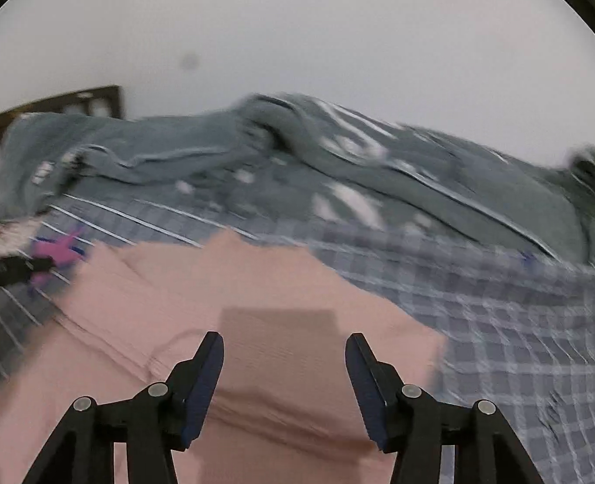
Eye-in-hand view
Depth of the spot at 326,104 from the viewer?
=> about 0.510 meters
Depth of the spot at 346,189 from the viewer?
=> about 0.373 meters
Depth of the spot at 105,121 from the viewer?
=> about 0.589 meters
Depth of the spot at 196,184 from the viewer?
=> about 0.424 meters
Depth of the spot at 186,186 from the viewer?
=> about 0.425 meters
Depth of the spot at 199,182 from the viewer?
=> about 0.425 meters
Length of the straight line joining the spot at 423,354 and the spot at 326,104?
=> about 0.489 meters
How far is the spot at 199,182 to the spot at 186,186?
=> about 0.025 meters
